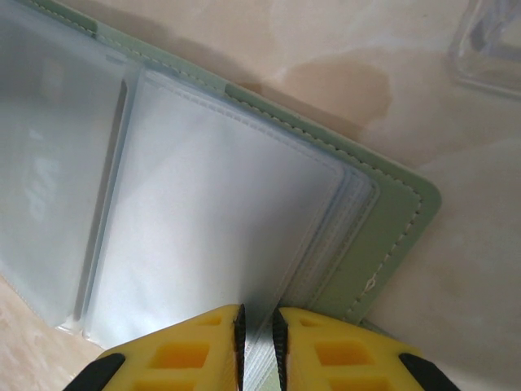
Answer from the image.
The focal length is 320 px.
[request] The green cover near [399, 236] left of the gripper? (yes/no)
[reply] no
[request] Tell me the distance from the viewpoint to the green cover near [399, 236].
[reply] ~0.076 metres
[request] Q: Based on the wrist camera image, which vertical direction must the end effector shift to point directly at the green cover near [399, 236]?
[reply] up
